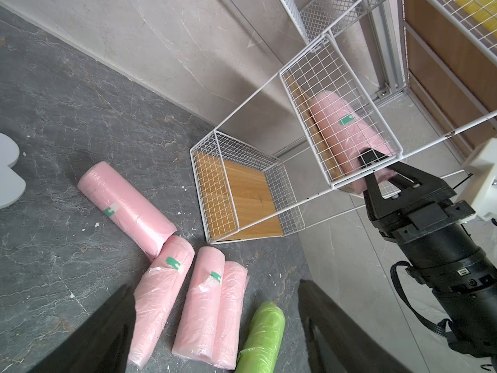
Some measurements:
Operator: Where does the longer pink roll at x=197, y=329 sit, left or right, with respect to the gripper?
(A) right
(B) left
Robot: (B)
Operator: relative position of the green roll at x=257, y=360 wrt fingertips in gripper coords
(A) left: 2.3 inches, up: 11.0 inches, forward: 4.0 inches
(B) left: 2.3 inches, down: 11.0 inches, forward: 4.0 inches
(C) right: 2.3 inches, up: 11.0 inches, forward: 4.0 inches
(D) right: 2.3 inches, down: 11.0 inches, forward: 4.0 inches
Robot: (D)
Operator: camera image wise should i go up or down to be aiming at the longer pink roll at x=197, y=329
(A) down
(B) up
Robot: (A)
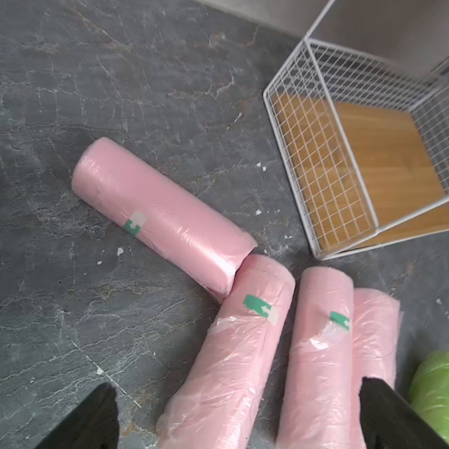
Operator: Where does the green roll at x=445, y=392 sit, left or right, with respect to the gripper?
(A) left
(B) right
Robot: (B)
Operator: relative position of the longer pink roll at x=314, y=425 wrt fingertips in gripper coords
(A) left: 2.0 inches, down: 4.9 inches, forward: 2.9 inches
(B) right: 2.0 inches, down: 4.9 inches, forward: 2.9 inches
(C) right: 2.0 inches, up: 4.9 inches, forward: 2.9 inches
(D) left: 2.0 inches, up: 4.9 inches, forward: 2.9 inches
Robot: (B)
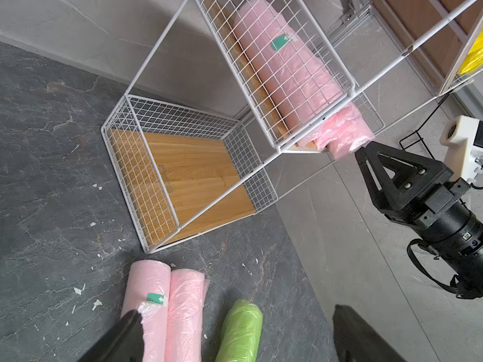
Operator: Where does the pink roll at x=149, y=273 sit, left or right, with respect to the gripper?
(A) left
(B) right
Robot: (A)
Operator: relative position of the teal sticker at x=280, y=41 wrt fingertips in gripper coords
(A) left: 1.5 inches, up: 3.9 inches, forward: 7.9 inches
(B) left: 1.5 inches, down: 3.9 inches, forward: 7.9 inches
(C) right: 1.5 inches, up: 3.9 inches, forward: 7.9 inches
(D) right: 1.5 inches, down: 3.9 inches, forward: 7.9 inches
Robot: (C)
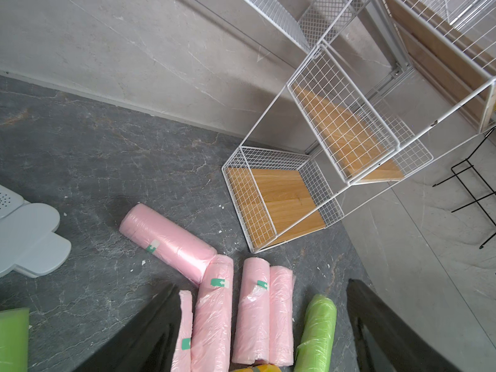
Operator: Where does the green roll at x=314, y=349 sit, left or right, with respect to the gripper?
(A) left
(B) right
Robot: (B)
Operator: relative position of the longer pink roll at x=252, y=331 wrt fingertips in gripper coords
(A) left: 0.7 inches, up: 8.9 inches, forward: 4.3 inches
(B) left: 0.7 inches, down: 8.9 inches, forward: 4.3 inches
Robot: (B)
